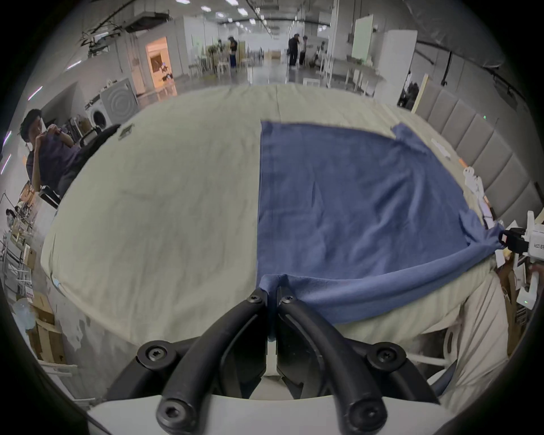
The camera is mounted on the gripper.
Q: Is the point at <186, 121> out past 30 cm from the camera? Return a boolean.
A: true
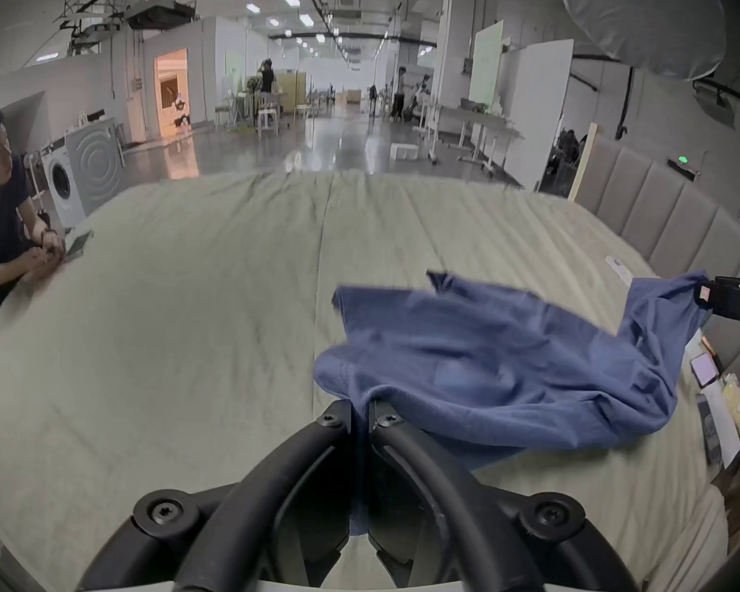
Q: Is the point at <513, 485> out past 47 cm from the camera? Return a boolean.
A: false
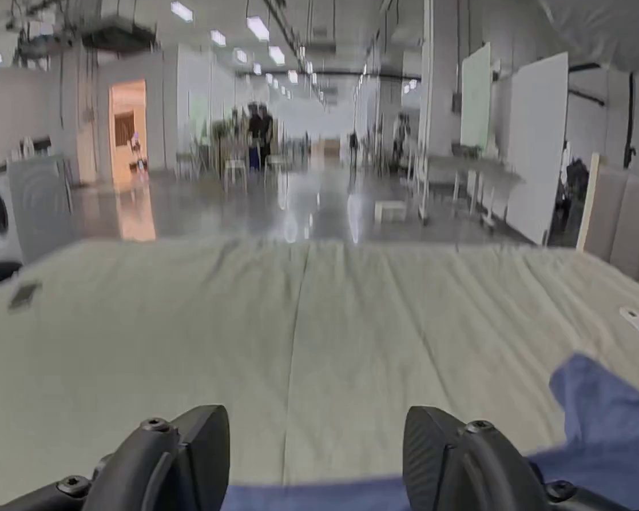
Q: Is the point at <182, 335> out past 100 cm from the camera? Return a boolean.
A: false
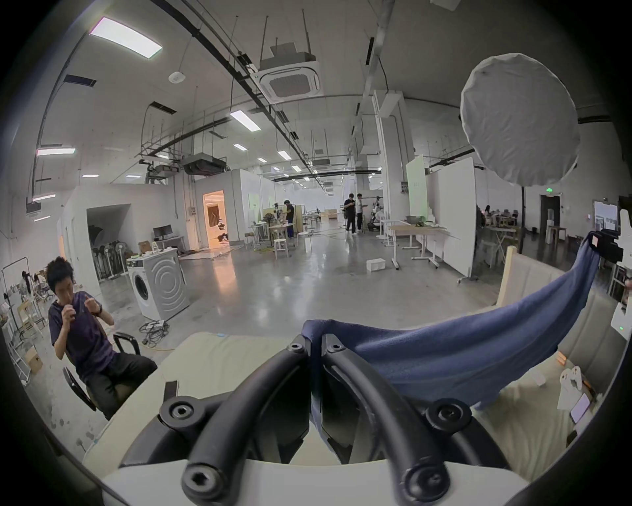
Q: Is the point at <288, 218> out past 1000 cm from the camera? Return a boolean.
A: false
